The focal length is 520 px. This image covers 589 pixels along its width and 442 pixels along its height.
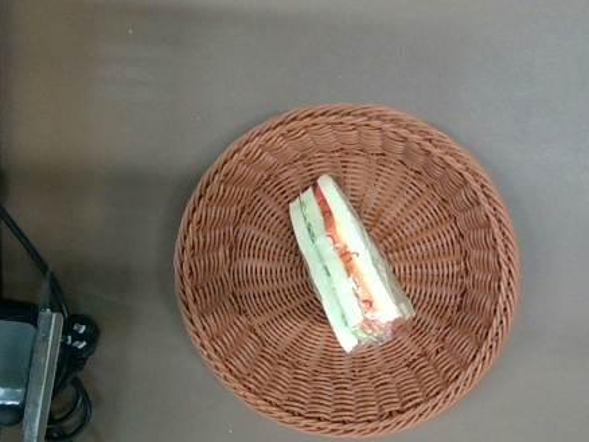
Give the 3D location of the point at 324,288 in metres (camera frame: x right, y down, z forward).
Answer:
(0.024, 0.052, 0.398)

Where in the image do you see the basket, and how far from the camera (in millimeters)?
(221, 265), 495 millimeters

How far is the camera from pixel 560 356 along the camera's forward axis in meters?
0.473

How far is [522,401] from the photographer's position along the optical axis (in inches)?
19.05

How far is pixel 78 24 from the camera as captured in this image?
510 millimetres

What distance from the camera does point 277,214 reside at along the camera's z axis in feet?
1.586

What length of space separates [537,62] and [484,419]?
34.2cm

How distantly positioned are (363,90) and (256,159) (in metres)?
0.117

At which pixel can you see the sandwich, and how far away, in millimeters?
(348,265), 394 millimeters

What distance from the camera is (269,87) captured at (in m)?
0.488

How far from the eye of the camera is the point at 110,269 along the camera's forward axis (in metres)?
0.535

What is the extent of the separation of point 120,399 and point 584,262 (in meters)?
0.484

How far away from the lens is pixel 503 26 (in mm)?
448

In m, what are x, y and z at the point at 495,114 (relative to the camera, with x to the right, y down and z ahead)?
(0.180, -0.095, 0.457)

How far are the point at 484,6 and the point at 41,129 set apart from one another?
16.72 inches

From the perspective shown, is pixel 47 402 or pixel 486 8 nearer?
pixel 486 8

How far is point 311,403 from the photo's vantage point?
0.481 metres

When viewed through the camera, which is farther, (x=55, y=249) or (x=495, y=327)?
(x=55, y=249)

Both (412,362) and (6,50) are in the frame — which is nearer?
(412,362)
